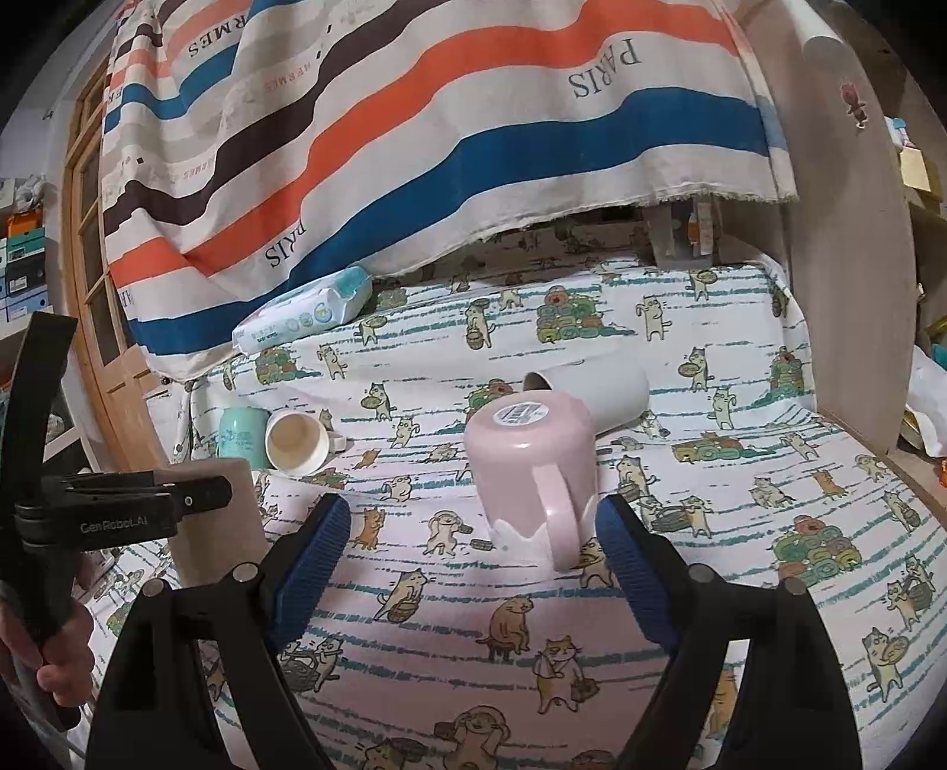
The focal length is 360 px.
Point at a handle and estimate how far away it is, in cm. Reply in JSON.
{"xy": [550, 485], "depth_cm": 18.4}
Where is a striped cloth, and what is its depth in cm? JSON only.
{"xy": [281, 143], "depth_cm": 39.7}
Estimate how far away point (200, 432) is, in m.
0.497
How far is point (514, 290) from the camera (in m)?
0.388
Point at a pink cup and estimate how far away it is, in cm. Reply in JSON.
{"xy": [531, 445], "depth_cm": 19.9}
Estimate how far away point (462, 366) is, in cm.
42.0
